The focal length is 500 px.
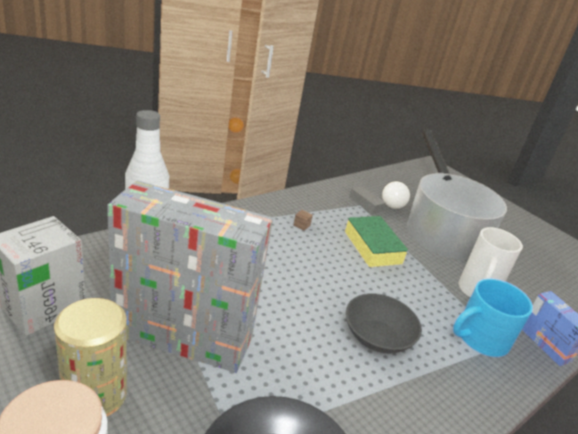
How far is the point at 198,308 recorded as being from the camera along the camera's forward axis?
58.9 cm

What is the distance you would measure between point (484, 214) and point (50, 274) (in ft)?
2.61

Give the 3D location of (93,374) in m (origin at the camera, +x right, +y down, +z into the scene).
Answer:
(-0.194, 0.157, 0.507)

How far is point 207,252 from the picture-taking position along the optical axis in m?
0.55

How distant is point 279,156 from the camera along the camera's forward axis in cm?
210.1

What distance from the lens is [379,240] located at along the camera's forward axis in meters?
0.88

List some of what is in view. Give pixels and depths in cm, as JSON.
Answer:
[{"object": "mug", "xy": [490, 258], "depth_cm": 79.3}, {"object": "bowl", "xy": [383, 323], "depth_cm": 74.4}, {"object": "sponge", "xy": [376, 241], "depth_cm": 87.4}, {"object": "box", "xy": [187, 272], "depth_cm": 56.5}]

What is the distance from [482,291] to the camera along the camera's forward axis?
29.99 inches

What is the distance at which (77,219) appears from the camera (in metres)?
1.88

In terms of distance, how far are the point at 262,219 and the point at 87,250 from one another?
35.5 cm

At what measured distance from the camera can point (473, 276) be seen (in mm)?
825

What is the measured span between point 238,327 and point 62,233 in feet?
0.81

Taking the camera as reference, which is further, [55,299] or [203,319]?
[55,299]

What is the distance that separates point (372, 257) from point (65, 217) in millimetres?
1411

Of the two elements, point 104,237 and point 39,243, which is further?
point 104,237

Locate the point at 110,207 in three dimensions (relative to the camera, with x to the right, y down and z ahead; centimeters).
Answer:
(-19.1, -1.1, 54.6)

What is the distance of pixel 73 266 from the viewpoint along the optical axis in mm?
633

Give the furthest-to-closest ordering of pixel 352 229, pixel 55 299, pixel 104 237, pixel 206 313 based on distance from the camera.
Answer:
pixel 352 229 → pixel 104 237 → pixel 55 299 → pixel 206 313
